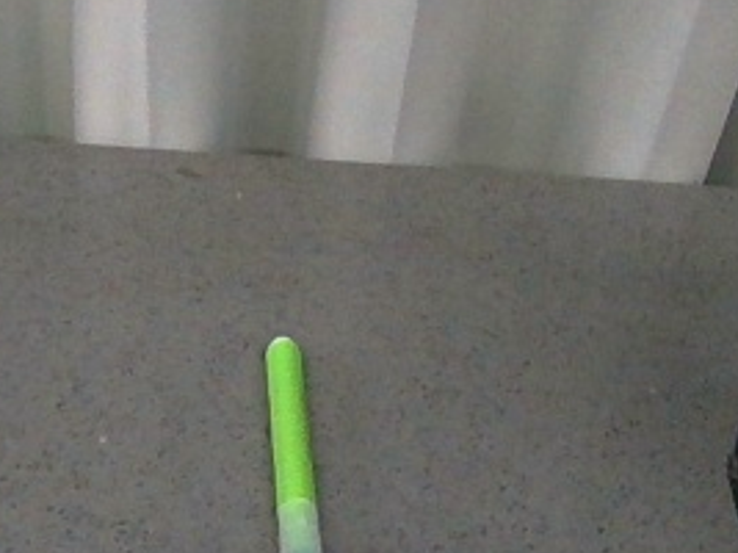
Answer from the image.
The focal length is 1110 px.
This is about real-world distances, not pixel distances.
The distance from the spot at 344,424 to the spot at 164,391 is 80 mm.
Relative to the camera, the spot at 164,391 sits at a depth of 491 mm.
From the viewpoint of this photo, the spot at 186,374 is 502 mm away.
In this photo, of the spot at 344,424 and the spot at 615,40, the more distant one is the spot at 615,40.
